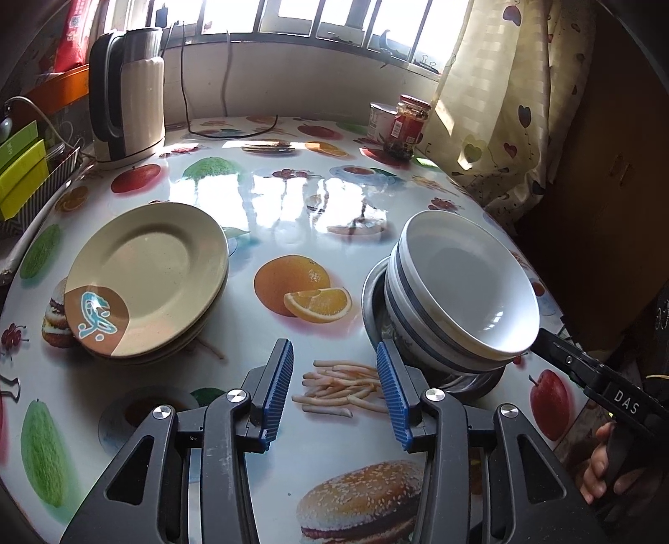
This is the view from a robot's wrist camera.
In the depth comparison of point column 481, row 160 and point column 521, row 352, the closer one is point column 521, row 352.
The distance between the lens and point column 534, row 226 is 29 inches.
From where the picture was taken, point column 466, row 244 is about 7 inches away.
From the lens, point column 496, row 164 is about 22 inches away.
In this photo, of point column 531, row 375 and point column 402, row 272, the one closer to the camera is point column 402, row 272.
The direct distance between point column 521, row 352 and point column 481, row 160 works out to 24 inches.
